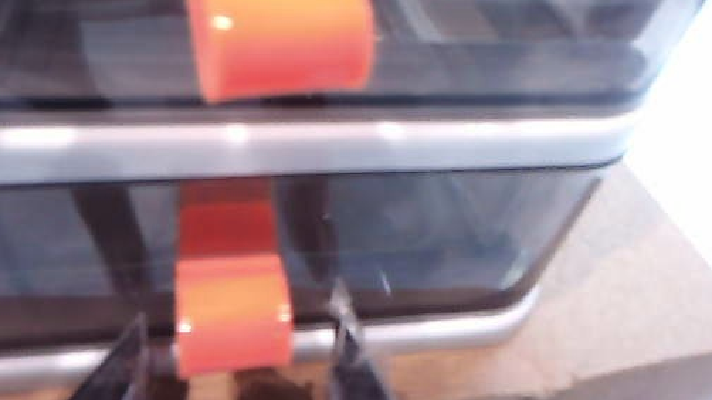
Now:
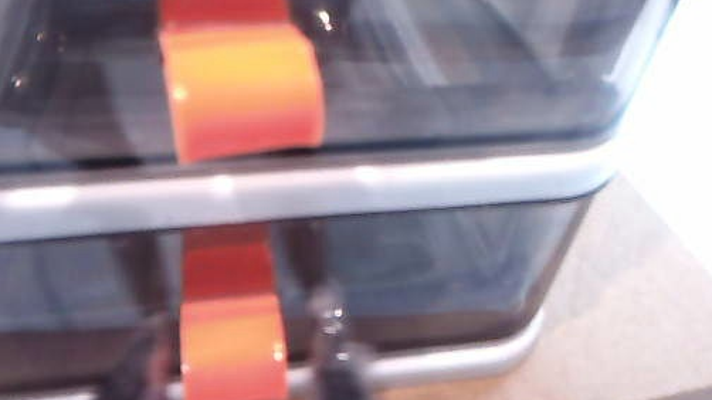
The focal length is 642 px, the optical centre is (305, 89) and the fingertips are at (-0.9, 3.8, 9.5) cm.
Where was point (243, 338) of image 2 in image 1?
[245, 298]
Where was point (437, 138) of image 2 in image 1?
[455, 93]
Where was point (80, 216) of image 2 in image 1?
[78, 160]
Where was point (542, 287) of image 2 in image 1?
[546, 255]
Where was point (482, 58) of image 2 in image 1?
[502, 19]
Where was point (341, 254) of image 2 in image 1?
[340, 217]
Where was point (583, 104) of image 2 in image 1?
[613, 68]
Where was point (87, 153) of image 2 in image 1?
[87, 93]
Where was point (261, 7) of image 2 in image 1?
out of view
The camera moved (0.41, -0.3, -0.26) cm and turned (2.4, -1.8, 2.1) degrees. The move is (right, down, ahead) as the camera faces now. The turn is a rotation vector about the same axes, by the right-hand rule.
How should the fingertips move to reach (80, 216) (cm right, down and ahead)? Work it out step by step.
Match in image 1: (78, 160)
Lens distortion: small
Without the rotation = (78, 160) rotated by (-2.4, 1.8, -2.1) degrees = (102, 194)
Disparity in x = 102 - 80 = 22 px
Pixels from centre = 102 - 305 = -203 px
Depth = (focal length · move right - pixels from centre · move ahead) / disparity = (642 · 0.41 - (-203) · (-0.26)) / 22 = (263.22 - 52.78) / 22 = 210.44 / 22 = 9.6 cm
Right of the camera = (x - centre x) · depth / focal length = (80 - 305) · 9.6 / 642 = -3.4 cm
Down from the camera = (y - centre y) · depth / focal length = (216 - 89) · 9.6 / 642 = 1.9 cm
Offset = (right, down, depth) - fingertips = (-3.4, 1.9, 9.6) - (-0.9, 3.8, 9.5) = (-2.5, -1.9, 0.1) cm
Would the fingertips close on that exact spot? maybe
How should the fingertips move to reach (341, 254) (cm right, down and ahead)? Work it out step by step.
Match in image 1: (340, 217)
Lens distortion: small
Without the rotation = (340, 217) rotated by (-2.4, 1.8, -2.1) degrees = (366, 244)
Disparity in x = 366 - 341 = 25 px
Pixels from centre = 366 - 305 = 61 px
Depth = (focal length · move right - pixels from centre · move ahead) / disparity = (642 · 0.41 - 61 · (-0.26)) / 25 = (263.22 - (-15.86)) / 25 = 279.08 / 25 = 11.2 cm
Right of the camera = (x - centre x) · depth / focal length = (341 - 305) · 11.2 / 642 = 0.6 cm
Down from the camera = (y - centre y) · depth / focal length = (254 - 89) · 11.2 / 642 = 2.9 cm
Offset = (right, down, depth) - fingertips = (0.6, 2.9, 11.2) - (-0.9, 3.8, 9.5) = (1.5, -0.9, 1.7) cm
Would the fingertips close on that exact spot? no
